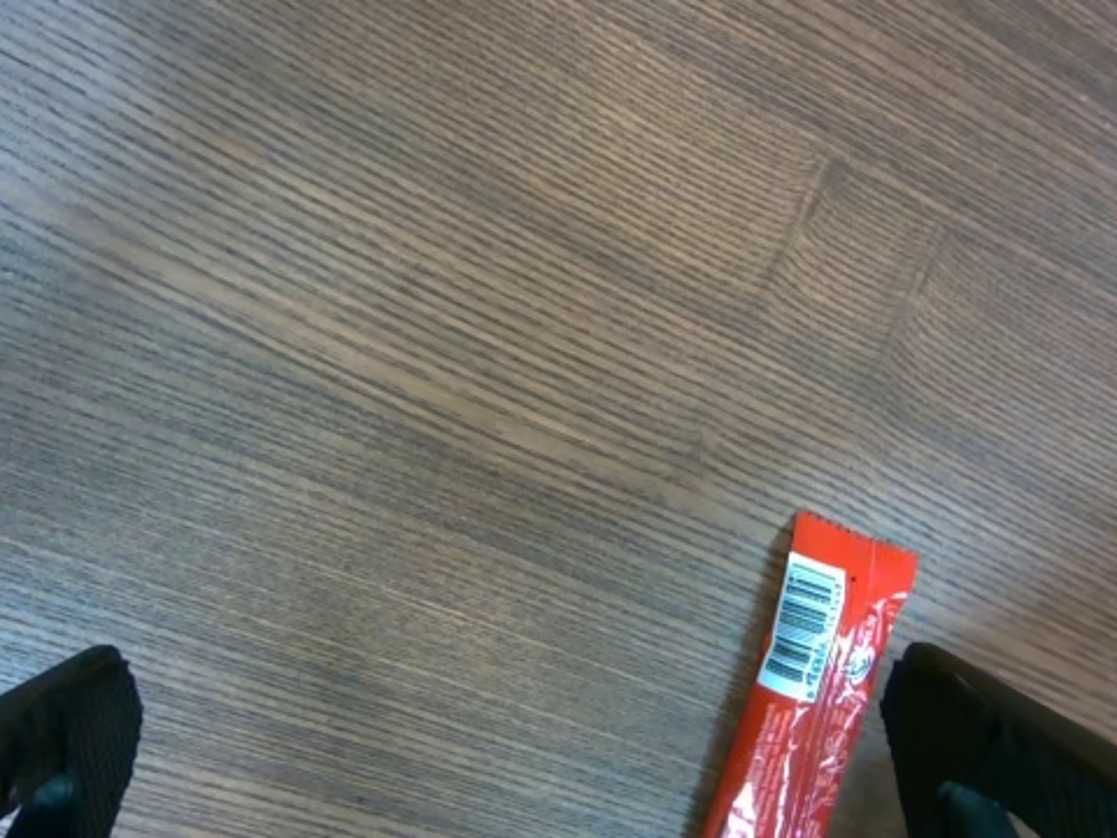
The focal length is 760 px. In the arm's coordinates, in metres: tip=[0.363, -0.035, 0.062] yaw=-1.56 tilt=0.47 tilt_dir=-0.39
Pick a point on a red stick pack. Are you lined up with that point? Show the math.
Red stick pack: pixel (848, 580)
Going straight down, the gripper lands at: (447, 563)
Offset right in the picture: about 0.097 m
Offset up in the picture: about -0.007 m
Picture right, in the arm's axes = (cos(yaw), sin(yaw)) = (cos(-1.56), sin(-1.56)) = (0.011, -1.000)
Picture up, in the arm's axes = (-sin(yaw), cos(yaw)) = (1.000, 0.011)
Move = offset right * picture right + offset up * picture up = 0.097 * (0.011, -1.000) + (-0.007) * (1.000, 0.011) = (-0.006, -0.097) m
Target = tip + move = (0.363, -0.035) + (-0.006, -0.097) = (0.357, -0.132) m
Distance to move = sqrt((-0.006)^2 + (-0.097)^2) = 0.097 m
Lined up (within 0.02 m)? 0.097 >= 0.02, so no
